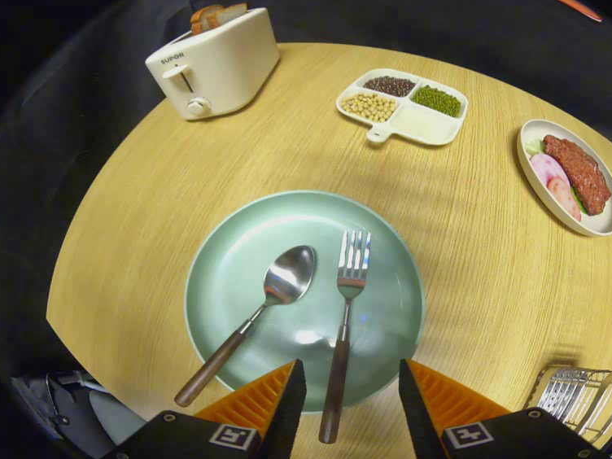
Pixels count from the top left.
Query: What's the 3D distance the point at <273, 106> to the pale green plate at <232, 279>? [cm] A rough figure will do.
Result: about 29 cm
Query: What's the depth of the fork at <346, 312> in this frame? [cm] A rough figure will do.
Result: about 22 cm
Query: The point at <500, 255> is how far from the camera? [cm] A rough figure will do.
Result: about 22 cm
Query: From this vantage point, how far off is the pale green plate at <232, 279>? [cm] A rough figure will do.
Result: about 25 cm
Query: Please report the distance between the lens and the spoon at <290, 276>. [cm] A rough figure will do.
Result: about 24 cm
